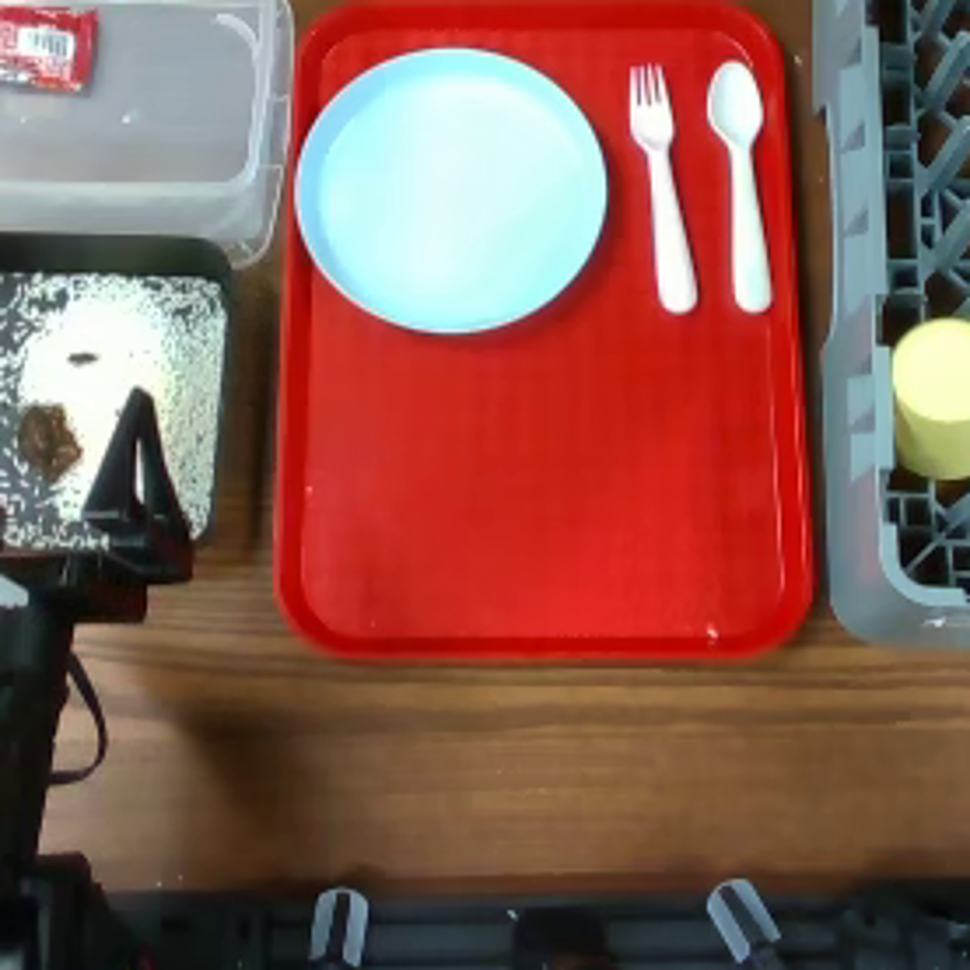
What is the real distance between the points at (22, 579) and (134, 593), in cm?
5.6
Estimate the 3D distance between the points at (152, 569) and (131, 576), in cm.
1.0
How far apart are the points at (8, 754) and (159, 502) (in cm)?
14.0
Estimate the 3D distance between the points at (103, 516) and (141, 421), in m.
0.062
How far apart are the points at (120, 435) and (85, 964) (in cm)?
23.2
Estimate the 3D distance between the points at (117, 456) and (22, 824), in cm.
15.8
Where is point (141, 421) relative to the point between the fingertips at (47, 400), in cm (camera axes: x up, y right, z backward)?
-0.9, 5.0, 2.5
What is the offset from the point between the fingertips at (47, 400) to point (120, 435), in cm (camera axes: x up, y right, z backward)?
-1.5, 4.4, 4.0
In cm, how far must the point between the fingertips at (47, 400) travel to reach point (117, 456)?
7.1
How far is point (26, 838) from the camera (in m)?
0.661
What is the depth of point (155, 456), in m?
0.733
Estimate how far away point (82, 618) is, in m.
0.727
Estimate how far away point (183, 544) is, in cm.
72.2
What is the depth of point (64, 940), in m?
0.657
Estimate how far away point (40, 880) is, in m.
0.647
